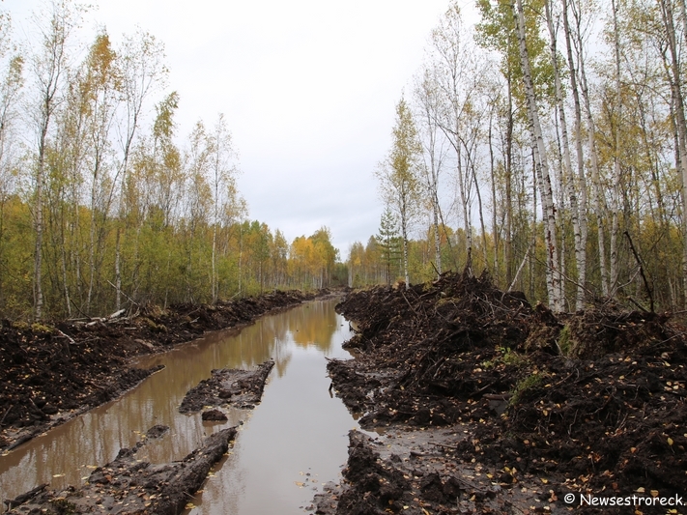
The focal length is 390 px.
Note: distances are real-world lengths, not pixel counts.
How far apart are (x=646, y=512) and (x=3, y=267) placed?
1970 cm

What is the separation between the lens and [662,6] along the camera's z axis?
36.8ft

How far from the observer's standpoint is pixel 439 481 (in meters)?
4.29

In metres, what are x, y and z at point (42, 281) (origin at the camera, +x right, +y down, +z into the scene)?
(-13.08, 1.06, 16.51)

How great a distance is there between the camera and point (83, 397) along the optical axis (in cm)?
825

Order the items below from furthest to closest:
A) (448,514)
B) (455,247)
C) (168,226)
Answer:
(455,247) > (168,226) > (448,514)

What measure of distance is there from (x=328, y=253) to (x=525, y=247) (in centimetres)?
5387

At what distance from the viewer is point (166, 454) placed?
577 cm

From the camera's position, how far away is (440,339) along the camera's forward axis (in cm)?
897

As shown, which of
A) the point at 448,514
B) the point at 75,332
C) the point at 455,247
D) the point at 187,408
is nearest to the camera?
the point at 448,514

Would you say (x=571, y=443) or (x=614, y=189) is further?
(x=614, y=189)

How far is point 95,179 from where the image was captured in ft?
54.5

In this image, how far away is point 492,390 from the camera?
22.6ft

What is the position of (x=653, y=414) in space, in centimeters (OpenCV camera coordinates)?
(327, 166, 420)

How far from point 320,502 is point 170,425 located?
3.89 m

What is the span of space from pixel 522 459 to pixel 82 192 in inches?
839

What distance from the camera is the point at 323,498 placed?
15.0 feet

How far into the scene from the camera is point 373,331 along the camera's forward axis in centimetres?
1549

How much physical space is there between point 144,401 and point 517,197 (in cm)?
1885

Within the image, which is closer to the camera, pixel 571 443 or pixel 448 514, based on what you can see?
pixel 448 514

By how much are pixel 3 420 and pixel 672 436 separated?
30.6 ft

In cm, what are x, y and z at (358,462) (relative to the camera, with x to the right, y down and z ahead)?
(19, 259, 491)

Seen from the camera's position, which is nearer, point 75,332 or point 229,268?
point 75,332
